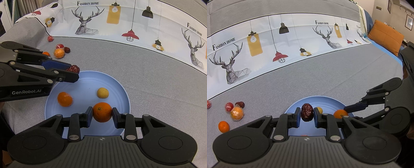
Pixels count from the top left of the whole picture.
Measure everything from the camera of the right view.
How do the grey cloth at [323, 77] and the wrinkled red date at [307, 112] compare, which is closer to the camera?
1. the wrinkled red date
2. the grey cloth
1
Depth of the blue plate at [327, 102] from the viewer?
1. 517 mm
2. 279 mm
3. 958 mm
2
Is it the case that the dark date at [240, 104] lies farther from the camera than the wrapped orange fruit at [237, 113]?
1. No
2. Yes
2
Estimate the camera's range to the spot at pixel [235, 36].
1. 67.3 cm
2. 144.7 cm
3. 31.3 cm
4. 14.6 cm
3
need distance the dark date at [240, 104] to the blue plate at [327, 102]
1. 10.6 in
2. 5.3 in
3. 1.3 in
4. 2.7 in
1
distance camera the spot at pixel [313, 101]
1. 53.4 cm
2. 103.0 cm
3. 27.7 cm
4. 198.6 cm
3
